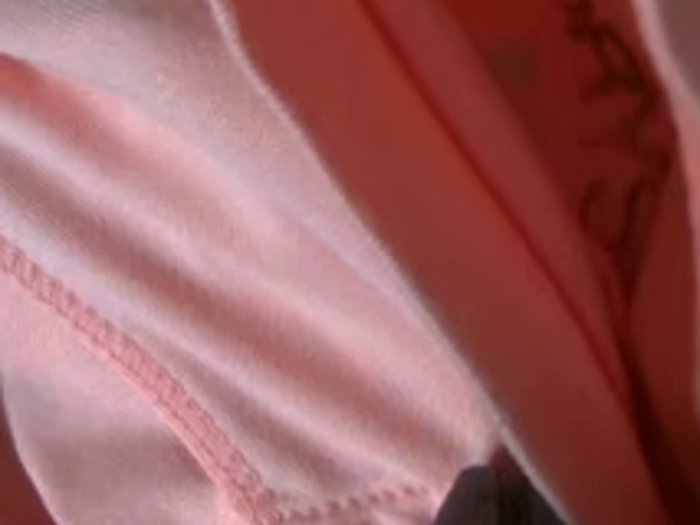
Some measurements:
[request] the spot at pixel column 31, row 113 vs the spot at pixel column 241, row 4, which is further away
[reply] My answer is the spot at pixel column 31, row 113.
[request] In this image, is the spot at pixel column 402, row 375 over 20 cm away from the camera? Answer yes or no.
[reply] no
[request] How far away from the viewer does the spot at pixel column 517, row 454 sit?
[reply] It's 8.9 cm away.
